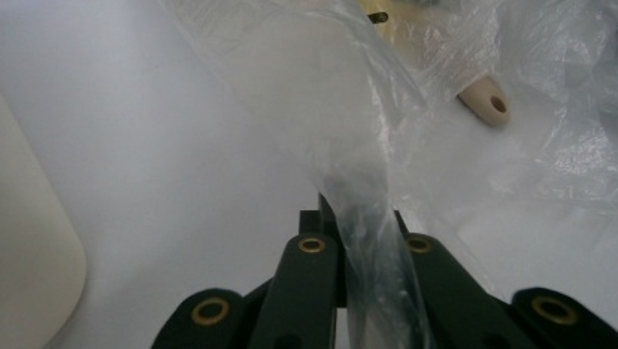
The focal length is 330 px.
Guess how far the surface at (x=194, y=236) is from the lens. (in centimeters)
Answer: Roughly 15.4 centimeters.
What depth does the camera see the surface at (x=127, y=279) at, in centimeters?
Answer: Roughly 14.1 centimeters.
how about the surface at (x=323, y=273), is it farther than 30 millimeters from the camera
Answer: Yes.
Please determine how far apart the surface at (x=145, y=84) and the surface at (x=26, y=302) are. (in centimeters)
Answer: Roughly 14.6 centimeters.
